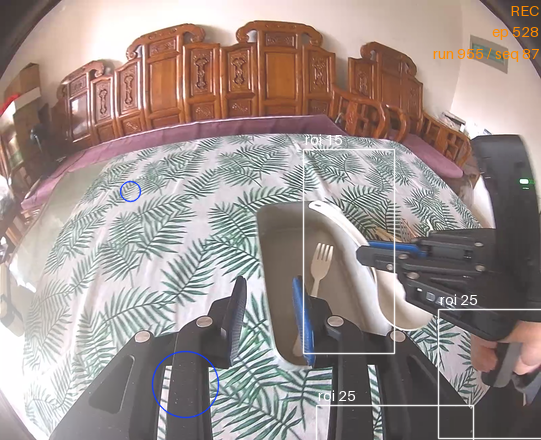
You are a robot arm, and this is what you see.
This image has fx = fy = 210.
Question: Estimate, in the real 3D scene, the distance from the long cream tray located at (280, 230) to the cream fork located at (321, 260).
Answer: 8.1 cm

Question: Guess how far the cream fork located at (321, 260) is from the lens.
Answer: 27.1 cm

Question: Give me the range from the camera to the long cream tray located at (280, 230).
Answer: 31.6 cm

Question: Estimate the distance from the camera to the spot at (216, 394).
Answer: 16.4 cm

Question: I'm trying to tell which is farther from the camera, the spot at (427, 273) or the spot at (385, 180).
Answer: the spot at (385, 180)

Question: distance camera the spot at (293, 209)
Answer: 29.7 cm

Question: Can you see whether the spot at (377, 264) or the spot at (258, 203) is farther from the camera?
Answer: the spot at (258, 203)

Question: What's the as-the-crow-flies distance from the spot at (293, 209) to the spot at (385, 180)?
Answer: 32.1 cm

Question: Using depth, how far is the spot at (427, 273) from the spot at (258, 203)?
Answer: 30.4 cm

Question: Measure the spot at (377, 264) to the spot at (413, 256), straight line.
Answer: 3.3 cm

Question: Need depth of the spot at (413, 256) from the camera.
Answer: 13.0 cm

